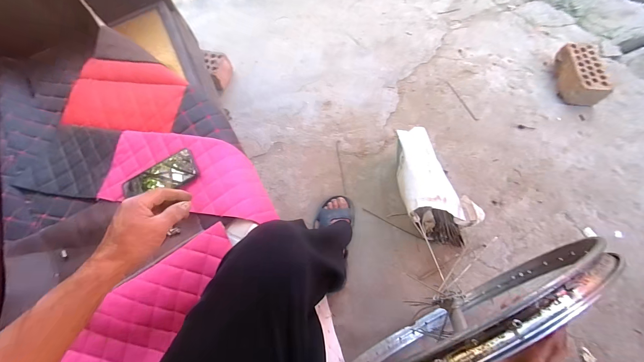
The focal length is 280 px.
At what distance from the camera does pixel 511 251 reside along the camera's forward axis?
80.7 cm

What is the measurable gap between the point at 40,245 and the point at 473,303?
997 millimetres

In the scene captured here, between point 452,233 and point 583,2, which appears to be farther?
point 583,2

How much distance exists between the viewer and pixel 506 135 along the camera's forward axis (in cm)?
95.0

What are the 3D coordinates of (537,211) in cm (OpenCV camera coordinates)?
(66.3, 9.3, 85.5)

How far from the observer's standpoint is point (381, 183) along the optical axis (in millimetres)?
930

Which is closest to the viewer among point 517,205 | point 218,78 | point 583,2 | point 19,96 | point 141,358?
point 141,358

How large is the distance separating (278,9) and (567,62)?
45.69 inches

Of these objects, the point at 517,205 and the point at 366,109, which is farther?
the point at 366,109

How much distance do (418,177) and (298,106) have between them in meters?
0.530

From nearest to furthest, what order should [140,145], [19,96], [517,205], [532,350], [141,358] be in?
[532,350]
[141,358]
[140,145]
[19,96]
[517,205]

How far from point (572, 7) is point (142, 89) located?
6.538 ft

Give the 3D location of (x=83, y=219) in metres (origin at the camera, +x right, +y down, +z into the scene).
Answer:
(-0.492, 0.079, 0.575)

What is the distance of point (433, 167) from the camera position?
75.7 cm

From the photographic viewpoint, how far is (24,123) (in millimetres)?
658

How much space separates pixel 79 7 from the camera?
712 mm

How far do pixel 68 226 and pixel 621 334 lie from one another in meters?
1.372

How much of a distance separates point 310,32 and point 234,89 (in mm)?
406

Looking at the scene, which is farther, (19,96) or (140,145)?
(19,96)

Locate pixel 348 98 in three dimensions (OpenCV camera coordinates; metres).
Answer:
(0.099, -0.309, 1.047)

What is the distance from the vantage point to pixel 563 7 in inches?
55.13

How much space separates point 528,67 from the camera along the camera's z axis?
1.062 metres

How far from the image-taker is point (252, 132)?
0.999 m
